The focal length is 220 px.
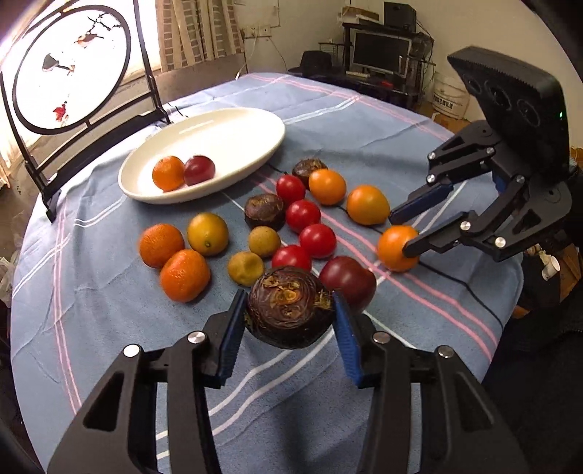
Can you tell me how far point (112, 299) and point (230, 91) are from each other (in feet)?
2.139

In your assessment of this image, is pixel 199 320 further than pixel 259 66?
No

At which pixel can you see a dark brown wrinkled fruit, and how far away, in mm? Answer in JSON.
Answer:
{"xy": [290, 308], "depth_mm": 98}

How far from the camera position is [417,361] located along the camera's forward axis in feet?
0.212

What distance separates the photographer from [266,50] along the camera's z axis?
0.995 metres

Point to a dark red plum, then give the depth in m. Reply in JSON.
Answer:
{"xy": [199, 170], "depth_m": 0.225}

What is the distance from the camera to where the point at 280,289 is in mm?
104

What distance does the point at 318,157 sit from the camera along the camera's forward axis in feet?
0.904

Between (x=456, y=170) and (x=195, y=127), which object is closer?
(x=456, y=170)

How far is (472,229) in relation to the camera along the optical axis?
0.104 metres

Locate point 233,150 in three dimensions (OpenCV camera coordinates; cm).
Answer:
(-8.2, -13.3, 30.5)

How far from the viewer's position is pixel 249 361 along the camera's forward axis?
0.438 feet

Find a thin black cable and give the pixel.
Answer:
(456, 280)

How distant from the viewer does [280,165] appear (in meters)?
0.279

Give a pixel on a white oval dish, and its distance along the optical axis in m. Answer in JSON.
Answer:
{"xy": [237, 142], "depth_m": 0.321}

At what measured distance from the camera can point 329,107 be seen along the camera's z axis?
0.417 metres

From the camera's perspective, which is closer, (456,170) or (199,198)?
(456,170)

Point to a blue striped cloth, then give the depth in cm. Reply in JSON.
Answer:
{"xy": [109, 328], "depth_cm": 14.3}

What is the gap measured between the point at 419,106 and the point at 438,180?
129.2 centimetres

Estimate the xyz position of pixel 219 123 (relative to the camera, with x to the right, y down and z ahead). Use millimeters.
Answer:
(-127, -215, 361)

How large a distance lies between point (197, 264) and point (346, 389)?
138mm

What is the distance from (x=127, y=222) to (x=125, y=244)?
41mm

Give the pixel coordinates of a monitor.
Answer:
[381,47]
